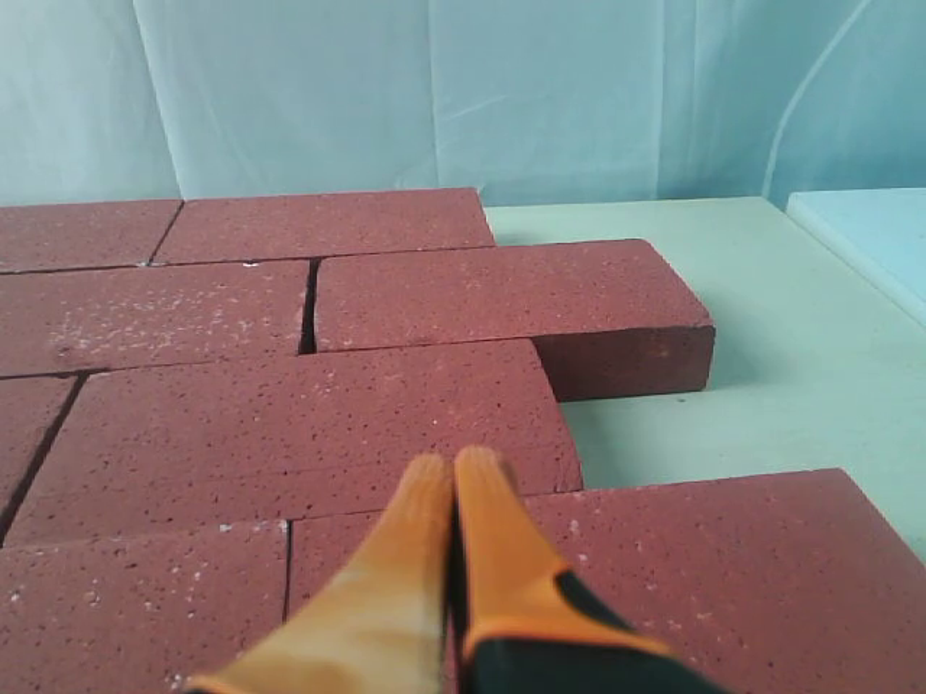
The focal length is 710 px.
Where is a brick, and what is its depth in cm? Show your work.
Location: (615, 324)
Edge pixels: (317, 336), (706, 313)
Apparent size = √((706 - 317)² + (336 - 313)²) = 390 px
True size ≈ 22.8 cm
Depth = focal length · true size / apparent size = 710 · 22.8 / 390 = 41.5 cm
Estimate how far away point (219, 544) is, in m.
0.278
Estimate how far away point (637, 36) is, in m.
0.632
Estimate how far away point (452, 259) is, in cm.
48.6
